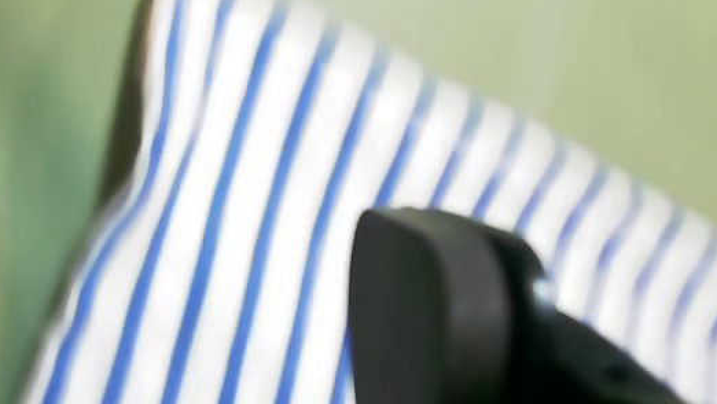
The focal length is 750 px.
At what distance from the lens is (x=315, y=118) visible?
0.863 feet

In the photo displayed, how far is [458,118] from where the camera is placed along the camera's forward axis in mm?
295

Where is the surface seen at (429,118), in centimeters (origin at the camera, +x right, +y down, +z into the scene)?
(2.3, -2.9, 28.8)

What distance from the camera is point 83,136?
21.7cm

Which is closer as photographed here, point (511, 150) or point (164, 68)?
point (164, 68)

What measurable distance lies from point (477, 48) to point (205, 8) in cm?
10.9

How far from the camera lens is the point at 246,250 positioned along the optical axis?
0.763 ft

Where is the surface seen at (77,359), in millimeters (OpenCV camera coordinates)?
(-77, 43, 193)

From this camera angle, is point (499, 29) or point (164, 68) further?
point (499, 29)

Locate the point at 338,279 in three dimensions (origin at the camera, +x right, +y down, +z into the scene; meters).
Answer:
(-0.007, 0.025, 0.245)

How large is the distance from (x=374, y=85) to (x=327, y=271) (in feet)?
0.24

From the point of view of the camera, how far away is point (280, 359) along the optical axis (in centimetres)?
22.5

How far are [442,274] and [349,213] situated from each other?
0.561ft

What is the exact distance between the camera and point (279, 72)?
261mm

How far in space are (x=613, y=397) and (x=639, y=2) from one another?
1.047 feet

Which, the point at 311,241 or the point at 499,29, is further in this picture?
the point at 499,29

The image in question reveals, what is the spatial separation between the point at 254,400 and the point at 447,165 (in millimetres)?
115

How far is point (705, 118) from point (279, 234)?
20.9cm

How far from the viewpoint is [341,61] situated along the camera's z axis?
27.6 centimetres

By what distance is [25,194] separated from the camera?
0.662 feet

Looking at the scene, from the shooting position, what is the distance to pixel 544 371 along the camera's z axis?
0.275 feet
